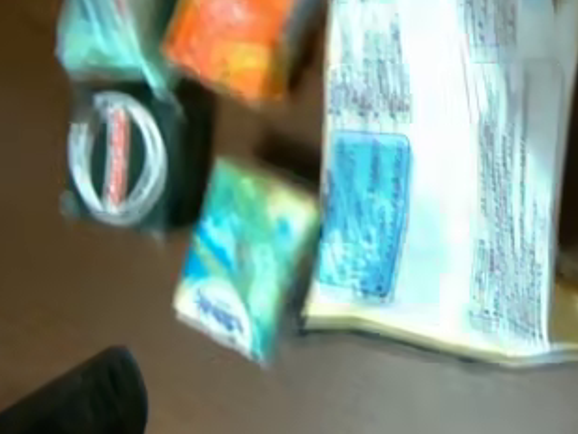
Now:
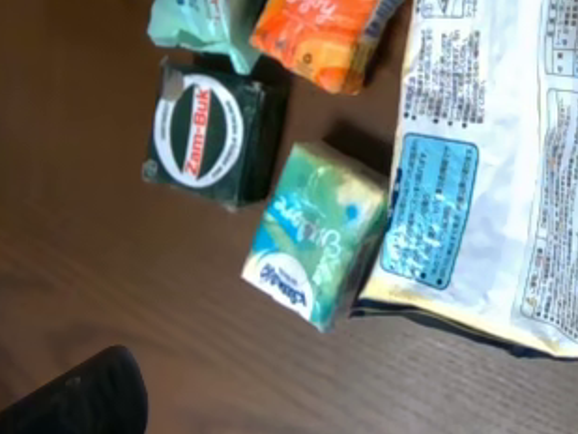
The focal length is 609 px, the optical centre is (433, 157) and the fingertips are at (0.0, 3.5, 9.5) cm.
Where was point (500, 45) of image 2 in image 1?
[419, 24]
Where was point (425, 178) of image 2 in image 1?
[356, 177]
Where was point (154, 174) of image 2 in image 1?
[72, 206]
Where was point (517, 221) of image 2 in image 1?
[456, 213]
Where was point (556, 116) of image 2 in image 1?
[484, 93]
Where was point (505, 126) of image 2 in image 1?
[433, 110]
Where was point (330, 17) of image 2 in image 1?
[243, 17]
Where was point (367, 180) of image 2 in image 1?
[297, 188]
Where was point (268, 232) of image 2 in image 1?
[197, 256]
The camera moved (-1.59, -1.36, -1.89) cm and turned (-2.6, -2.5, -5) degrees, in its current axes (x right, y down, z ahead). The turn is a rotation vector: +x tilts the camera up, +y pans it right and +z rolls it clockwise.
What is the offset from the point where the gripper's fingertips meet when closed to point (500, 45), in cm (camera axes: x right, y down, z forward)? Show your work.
Same point in image 1: (419, 24)
Lens distortion: small
Corrected for the turn = (419, 24) rotated by (2.6, 2.5, 5) degrees = (459, -5)
Parallax in y = -5 - 45 = -50 px
Pixels from centre = -5 - 157 = -162 px
Depth = (focal length * move down - pixels from centre * move ahead) / parallax = (609 * (-1.36) - (-162) * (-1.89)) / (-50) = (-828.24 - 306.18) / (-50) = -1134.42 / (-50) = 22.7 cm
Right of the camera = (x - centre x) * depth / focal length = (500 - 433) * 22.7 / 609 = 2.5 cm
Down from the camera = (y - centre y) * depth / focal length = (45 - 157) * 22.7 / 609 = -4.2 cm
From the fingertips = (right, down, depth) - fingertips = (2.5, -4.2, 22.7) - (0.0, 3.5, 9.5) = (2.5, -7.7, 13.2) cm
If I closed now, would that point be between the fingertips? no
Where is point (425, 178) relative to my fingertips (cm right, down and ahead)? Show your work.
Same point in image 1: (356, 177)
Lens distortion: small
Corrected for the turn = (356, 177) rotated by (2.6, 2.5, 5) degrees = (383, 144)
Parallax in x = 383 - 425 = -42 px
Pixels from centre = 383 - 433 = -50 px
Depth = (focal length * move right - pixels from centre * move ahead) / parallax = (609 * (-1.59) - (-50) * (-1.89)) / (-42) = (-968.31 - 94.5) / (-42) = -1062.81 / (-42) = 25.3 cm
Right of the camera = (x - centre x) * depth / focal length = (425 - 433) * 25.3 / 609 = -0.3 cm
Down from the camera = (y - centre y) * depth / focal length = (178 - 157) * 25.3 / 609 = 0.9 cm
From the fingertips = (right, down, depth) - fingertips = (-0.3, 0.9, 25.3) - (0.0, 3.5, 9.5) = (-0.3, -2.6, 15.8) cm
If I closed now, would that point be between the fingertips? no
